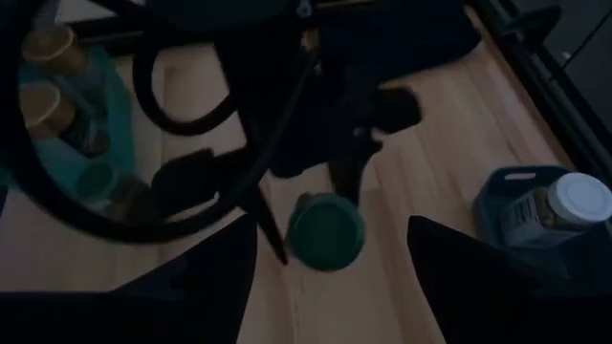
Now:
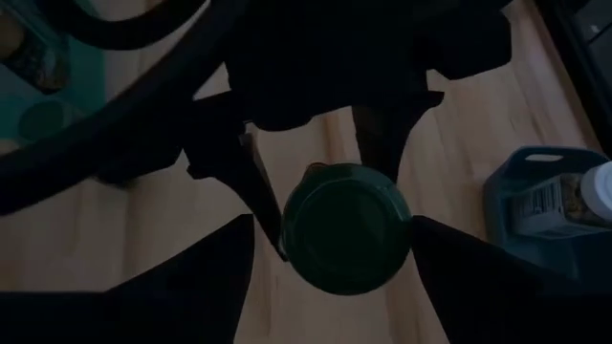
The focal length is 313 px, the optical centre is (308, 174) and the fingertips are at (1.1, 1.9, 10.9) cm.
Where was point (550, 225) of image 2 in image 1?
[532, 234]
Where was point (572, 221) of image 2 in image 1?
[548, 228]
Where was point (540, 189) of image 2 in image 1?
[519, 203]
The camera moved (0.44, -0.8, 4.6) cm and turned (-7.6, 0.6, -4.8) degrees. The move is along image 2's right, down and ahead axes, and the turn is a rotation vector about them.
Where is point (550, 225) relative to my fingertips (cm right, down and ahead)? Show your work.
Same point in image 1: (532, 234)
Lens distortion: small
With the camera's turn undone = (532, 234) rotated by (7.6, -0.6, 4.8) degrees = (519, 209)
Shift in x = 519 − 550 = -31 px
Pixels from centre = 519 − 308 = 211 px
Depth = (focal length × move right − pixels from centre × move ahead) / shift = (313 × 0.44 − 211 × 4.6) / (-31) = (137.72 − 970.6) / (-31) = -832.88 / (-31) = 26.9 cm
Right of the camera ≈ 21.1 cm
Down from the camera ≈ 4.4 cm
From the fingertips = (right, down, depth) − fingertips = (21.1, 4.4, 26.9) − (1.1, 1.9, 10.9) = (20.0, 2.5, 16.0) cm
Between the fingers? no
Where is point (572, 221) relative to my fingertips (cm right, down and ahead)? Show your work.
Same point in image 1: (548, 228)
Lens distortion: small
With the camera's turn undone = (548, 228) rotated by (7.6, -0.6, 4.8) degrees = (535, 205)
Shift in x = 535 − 572 = -37 px
Pixels from centre = 535 − 308 = 227 px
Depth = (focal length × move right − pixels from centre × move ahead) / shift = (313 × 0.44 − 227 × 4.6) / (-37) = (137.72 − 1044.2) / (-37) = -906.48 / (-37) = 24.5 cm
Right of the camera ≈ 21.0 cm
Down from the camera ≈ 3.7 cm
From the fingertips = (right, down, depth) − fingertips = (21.0, 3.7, 24.5) − (1.1, 1.9, 10.9) = (19.9, 1.8, 13.6) cm
Between the fingers? no
